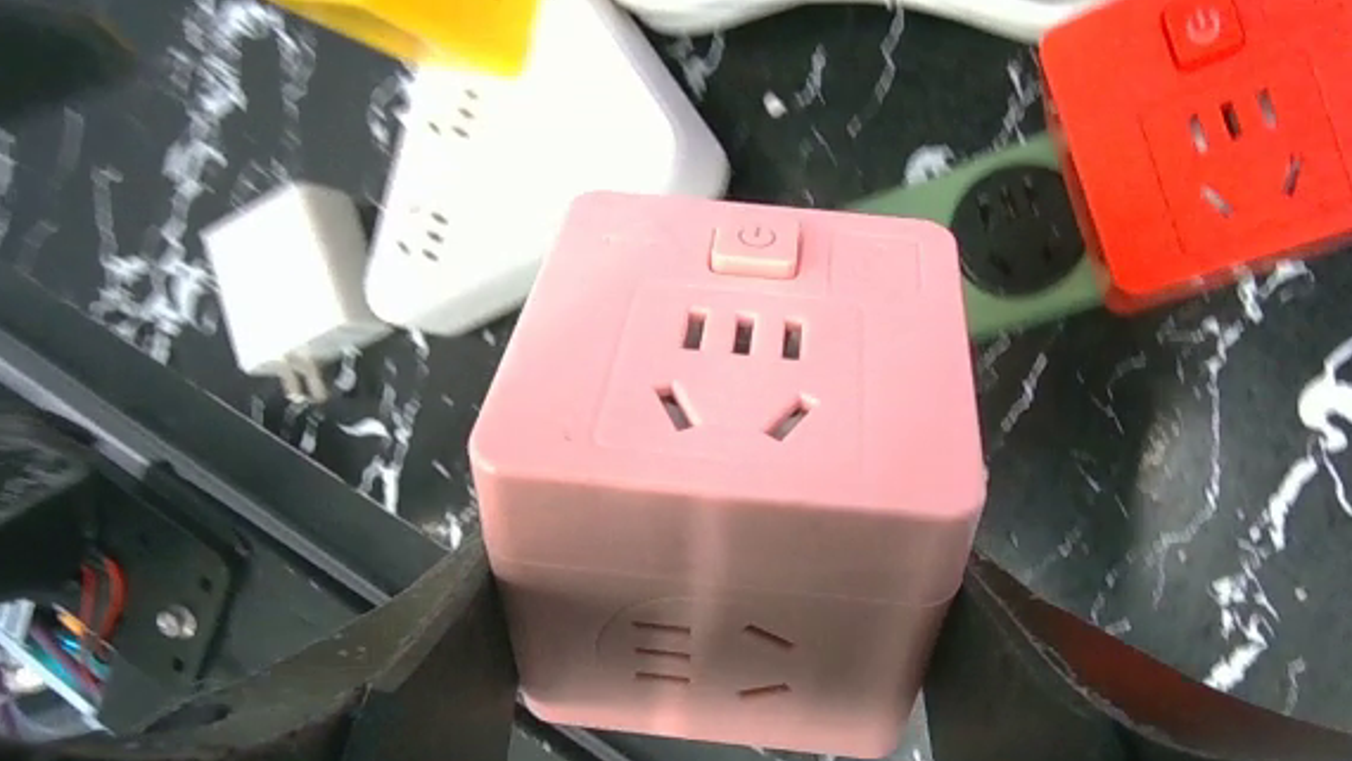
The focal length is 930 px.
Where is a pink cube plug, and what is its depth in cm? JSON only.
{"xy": [738, 442], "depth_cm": 10.5}
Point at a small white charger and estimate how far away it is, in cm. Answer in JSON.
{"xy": [288, 276], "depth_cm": 34.0}
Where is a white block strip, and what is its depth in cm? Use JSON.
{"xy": [537, 157], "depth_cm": 29.1}
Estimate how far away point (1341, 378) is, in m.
0.252
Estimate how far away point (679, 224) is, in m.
0.134
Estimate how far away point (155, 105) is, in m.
0.400
